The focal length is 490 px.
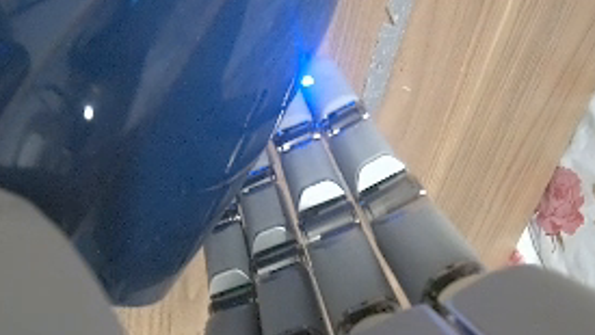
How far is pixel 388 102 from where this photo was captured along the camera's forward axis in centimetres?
32.2

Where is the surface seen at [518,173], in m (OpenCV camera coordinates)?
(0.198, 0.008, 0.446)

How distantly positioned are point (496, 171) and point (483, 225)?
0.054m

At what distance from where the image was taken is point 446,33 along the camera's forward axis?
32.5 cm

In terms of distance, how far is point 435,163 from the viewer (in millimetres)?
376

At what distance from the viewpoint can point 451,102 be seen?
1.168 ft

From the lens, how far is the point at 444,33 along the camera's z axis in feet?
1.064

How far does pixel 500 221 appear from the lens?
468 mm

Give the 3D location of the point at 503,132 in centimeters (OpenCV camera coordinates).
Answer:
(16.6, -2.3, 40.5)

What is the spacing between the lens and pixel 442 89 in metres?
0.345

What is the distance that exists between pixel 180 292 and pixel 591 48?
0.376 meters

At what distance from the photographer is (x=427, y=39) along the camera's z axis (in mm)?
318

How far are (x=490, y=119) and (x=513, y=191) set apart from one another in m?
0.097

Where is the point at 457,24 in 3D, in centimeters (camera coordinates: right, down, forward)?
(10.2, -8.2, 32.7)

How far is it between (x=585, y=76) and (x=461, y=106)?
0.148 m

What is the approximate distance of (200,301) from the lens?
0.300 metres
